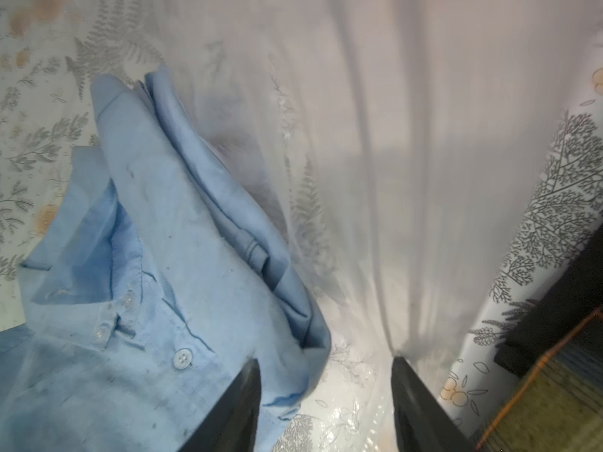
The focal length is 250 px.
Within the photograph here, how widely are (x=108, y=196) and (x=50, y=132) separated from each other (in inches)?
5.33

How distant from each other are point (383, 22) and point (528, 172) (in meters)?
0.13

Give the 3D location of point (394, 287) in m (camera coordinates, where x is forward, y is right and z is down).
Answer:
(0.162, 0.061, 0.038)

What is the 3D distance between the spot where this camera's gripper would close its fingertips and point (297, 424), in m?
0.11

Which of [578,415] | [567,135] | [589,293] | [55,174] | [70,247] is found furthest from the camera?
[55,174]

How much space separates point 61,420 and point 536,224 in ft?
1.17

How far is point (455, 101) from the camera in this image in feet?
0.51

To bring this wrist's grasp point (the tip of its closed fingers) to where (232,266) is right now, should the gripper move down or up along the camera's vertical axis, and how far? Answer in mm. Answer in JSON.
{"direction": "up", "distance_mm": 31}

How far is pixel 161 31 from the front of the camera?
0.760ft

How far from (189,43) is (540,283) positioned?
30.3cm

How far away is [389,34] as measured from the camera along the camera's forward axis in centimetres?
17.1

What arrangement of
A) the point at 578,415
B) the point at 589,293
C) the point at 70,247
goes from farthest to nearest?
the point at 70,247
the point at 589,293
the point at 578,415

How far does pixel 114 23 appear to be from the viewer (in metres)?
0.25

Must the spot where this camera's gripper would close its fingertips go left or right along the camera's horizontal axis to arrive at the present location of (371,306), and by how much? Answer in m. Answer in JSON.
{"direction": "right", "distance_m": 0.039}

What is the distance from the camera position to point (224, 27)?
21.2 centimetres

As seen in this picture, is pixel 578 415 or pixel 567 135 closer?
pixel 578 415

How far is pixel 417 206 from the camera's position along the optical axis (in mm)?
160

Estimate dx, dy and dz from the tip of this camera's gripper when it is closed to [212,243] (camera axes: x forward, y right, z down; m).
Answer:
(0.045, -0.055, -0.042)

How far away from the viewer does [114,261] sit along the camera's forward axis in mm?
217

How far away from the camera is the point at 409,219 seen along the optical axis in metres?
0.16

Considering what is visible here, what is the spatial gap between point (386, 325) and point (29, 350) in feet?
0.94

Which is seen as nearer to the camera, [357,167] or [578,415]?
[578,415]

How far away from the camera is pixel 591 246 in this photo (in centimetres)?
12.5

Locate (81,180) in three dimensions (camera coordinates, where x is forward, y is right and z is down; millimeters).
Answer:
(210, -169, -33)

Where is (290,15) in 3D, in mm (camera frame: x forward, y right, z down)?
(195, -8, -149)

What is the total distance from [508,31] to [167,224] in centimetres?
23.3

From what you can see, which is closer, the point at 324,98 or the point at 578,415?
the point at 578,415
